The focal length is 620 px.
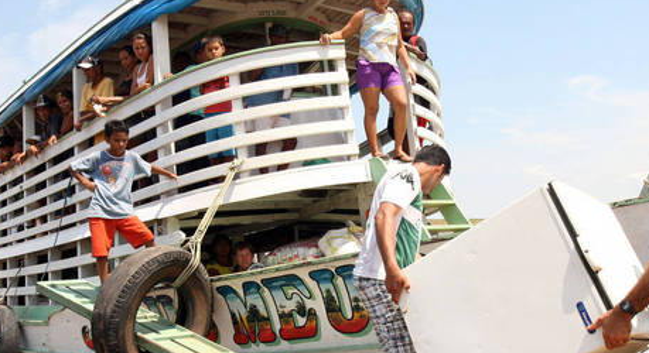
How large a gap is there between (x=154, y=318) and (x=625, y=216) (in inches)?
153

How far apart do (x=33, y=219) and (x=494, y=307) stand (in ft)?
23.4

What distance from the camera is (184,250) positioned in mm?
4953

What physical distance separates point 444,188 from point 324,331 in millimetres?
2156

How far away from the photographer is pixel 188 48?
7.90 metres

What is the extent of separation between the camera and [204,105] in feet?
18.1

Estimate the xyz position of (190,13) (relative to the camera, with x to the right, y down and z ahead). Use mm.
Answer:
(-1572, -1917, 7281)

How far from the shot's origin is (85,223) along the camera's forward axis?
6838 mm

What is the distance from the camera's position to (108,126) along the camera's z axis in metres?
5.95

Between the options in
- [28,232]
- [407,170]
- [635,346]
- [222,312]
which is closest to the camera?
[635,346]

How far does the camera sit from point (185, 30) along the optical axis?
7.73 meters

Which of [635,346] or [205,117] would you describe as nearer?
[635,346]

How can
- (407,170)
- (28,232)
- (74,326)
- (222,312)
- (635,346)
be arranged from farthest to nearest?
(28,232), (74,326), (222,312), (407,170), (635,346)

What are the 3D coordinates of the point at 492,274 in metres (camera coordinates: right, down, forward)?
(0.77, 0.45, 2.80)

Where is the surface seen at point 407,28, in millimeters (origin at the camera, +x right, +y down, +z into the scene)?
(923, -1634, 6782)

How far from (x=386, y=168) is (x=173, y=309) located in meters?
2.21

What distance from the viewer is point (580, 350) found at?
2.52m

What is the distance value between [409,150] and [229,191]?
5.93 ft

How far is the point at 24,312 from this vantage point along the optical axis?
25.6 feet

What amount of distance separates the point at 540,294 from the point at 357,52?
6126 millimetres

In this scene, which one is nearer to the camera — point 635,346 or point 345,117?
point 635,346

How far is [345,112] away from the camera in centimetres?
554

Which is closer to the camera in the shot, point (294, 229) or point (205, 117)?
point (205, 117)
